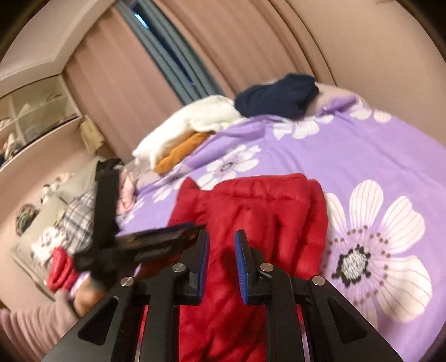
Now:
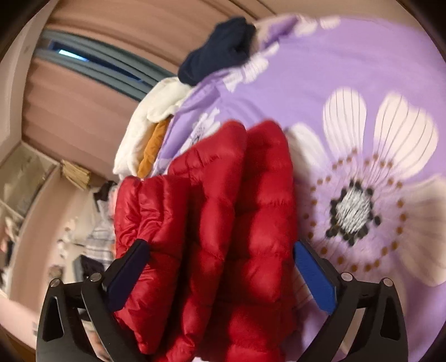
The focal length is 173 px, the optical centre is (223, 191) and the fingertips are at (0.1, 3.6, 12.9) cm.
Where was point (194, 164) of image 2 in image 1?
[259, 193]
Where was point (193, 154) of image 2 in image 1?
[259, 184]
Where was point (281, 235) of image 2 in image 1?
[314, 269]
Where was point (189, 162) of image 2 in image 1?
[254, 189]
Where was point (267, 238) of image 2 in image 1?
[306, 267]
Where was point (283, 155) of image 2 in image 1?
[323, 212]
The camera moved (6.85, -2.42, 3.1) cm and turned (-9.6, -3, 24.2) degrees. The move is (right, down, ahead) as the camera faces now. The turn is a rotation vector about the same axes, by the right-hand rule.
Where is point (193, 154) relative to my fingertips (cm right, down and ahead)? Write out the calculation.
In image 1: (259, 184)
Lens distortion: small
Without the rotation = (259, 184) rotated by (9.6, 3, -24.2) degrees = (257, 138)
Disparity in x = 257 - 193 = 64 px
Pixels from centre = 257 - 223 = 34 px
Depth = (focal length * move right - pixels from centre * move ahead) / disparity = (173 * 6.85 - 34 * 3.1) / 64 = (1185.05 - 105.4) / 64 = 1079.65 / 64 = 16.9 cm
Right of the camera ~ -3.0 cm
Down from the camera ~ -3.8 cm
From the fingertips = (right, down, depth) - fingertips = (-3.0, -3.8, 16.9) - (0.1, 3.6, 12.9) = (-3.1, -7.4, 4.0) cm
If I closed now, would that point be between the fingertips? no
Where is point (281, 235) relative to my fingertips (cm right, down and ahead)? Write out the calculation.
In image 1: (314, 269)
Lens distortion: too large to triangulate
Estimated depth ~ 11.0 cm
Right of the camera ~ 3.9 cm
Down from the camera ~ 3.0 cm
From the fingertips = (right, down, depth) - fingertips = (3.9, 3.0, 11.0) - (0.1, 3.6, 12.9) = (3.8, -0.6, -1.9) cm
If I closed now, would that point be between the fingertips? maybe
